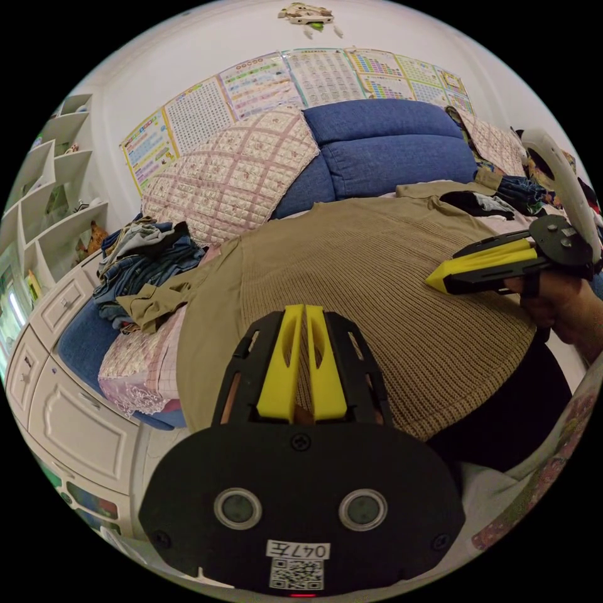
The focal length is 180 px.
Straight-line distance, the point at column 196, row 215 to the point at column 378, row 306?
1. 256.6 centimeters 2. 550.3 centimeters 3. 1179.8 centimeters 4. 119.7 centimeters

4.

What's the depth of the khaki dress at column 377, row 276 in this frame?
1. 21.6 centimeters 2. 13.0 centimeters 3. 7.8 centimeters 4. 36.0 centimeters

4.

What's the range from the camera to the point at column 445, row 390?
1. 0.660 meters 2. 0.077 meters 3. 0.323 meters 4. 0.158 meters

4.

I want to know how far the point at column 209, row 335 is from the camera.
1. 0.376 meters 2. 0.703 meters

1.

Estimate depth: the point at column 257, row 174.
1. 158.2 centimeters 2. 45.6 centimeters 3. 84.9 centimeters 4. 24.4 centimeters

3.

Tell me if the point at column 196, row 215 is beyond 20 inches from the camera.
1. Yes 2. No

1.

